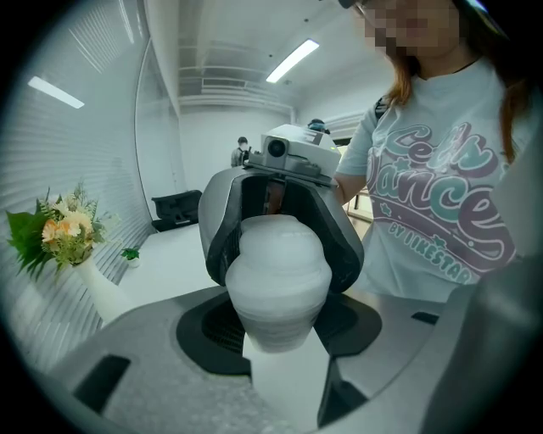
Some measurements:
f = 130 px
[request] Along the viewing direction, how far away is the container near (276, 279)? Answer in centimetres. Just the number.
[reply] 5
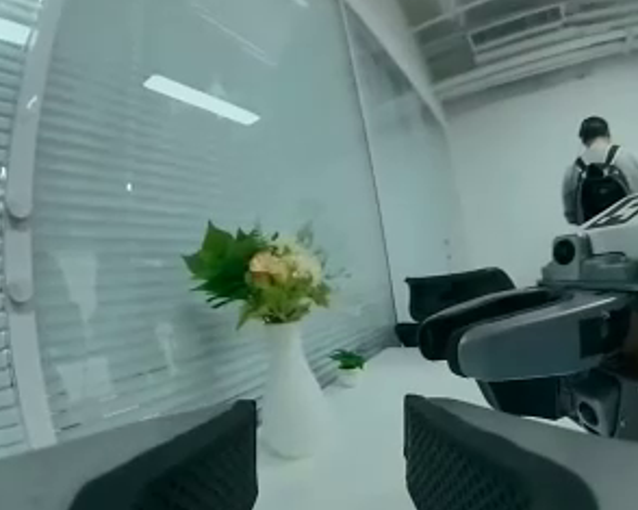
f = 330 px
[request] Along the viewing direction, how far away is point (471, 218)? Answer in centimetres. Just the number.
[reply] 299
